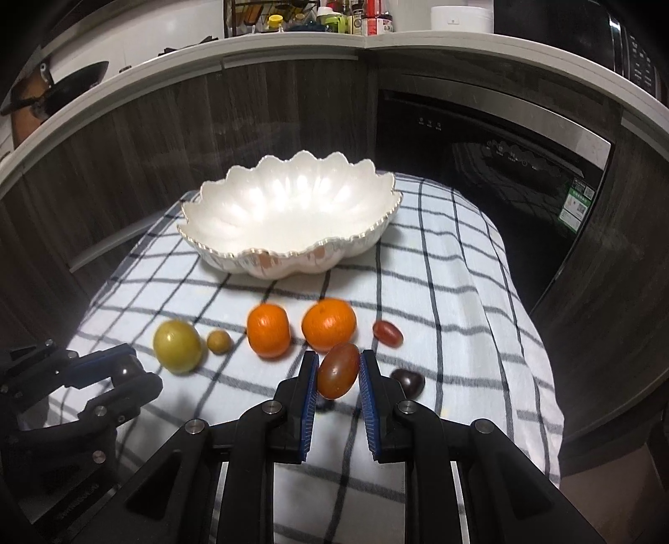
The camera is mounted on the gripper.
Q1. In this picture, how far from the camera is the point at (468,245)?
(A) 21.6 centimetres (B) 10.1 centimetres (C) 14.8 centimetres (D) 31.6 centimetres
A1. (D)

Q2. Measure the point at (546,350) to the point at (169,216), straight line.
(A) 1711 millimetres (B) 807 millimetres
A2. (B)

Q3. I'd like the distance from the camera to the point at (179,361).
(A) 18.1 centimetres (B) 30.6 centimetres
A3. (A)

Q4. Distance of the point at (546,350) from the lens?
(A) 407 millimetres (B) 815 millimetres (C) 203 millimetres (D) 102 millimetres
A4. (A)

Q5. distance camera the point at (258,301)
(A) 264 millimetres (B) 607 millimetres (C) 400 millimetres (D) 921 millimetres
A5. (A)

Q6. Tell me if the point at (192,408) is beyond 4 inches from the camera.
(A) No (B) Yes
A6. (B)

